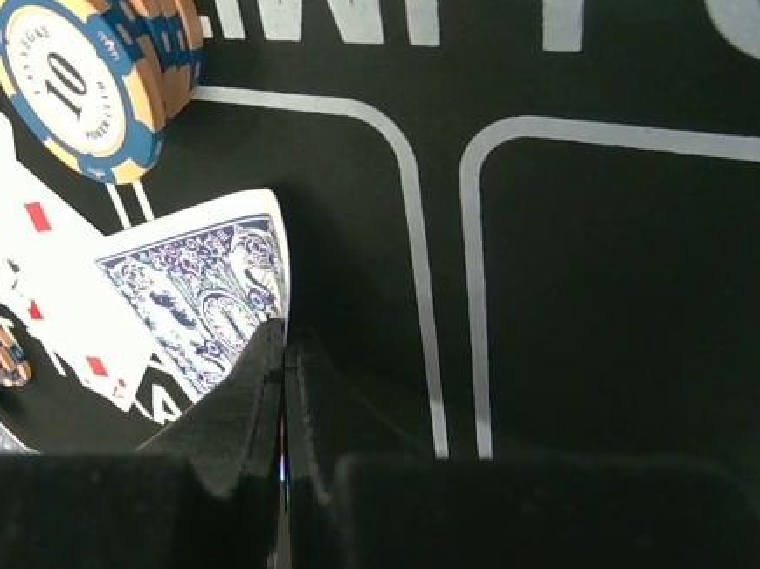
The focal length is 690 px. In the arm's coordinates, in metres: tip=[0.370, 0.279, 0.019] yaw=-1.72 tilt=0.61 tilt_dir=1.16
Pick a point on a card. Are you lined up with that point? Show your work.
Card: pixel (200, 274)
Going straight down, the gripper lands at: (294, 329)
Error right in the picture ≈ -0.025 m
Error up in the picture ≈ 0.004 m
Picture right, in the arm's axes = (cos(yaw), sin(yaw)) = (cos(-1.72), sin(-1.72)) = (-0.149, -0.989)
Picture up, in the arm's axes = (-sin(yaw), cos(yaw)) = (0.989, -0.149)
Move = error right * picture right + error up * picture up = -0.025 * (-0.149, -0.989) + 0.004 * (0.989, -0.149) = (0.008, 0.024) m
Target = tip + move = (0.370, 0.279) + (0.008, 0.024) = (0.378, 0.303) m
Length of the move = sqrt(0.008^2 + 0.024^2) = 0.025 m
Lined up (within 0.02 m)? 0.025 >= 0.02, so no
